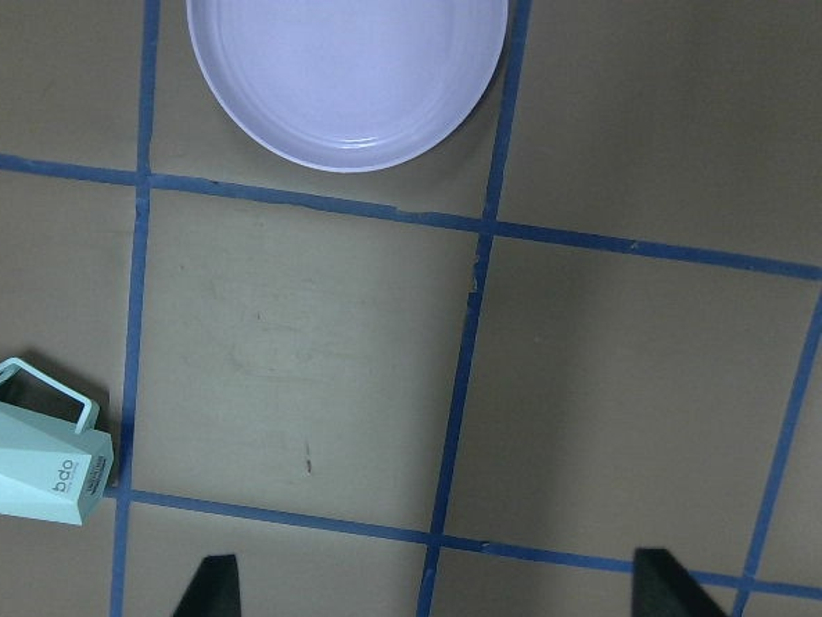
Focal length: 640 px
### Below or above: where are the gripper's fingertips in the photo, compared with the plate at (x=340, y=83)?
below

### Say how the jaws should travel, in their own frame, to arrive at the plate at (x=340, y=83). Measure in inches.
left: 1.7 inches / up: 7.6 inches / forward: 11.3 inches

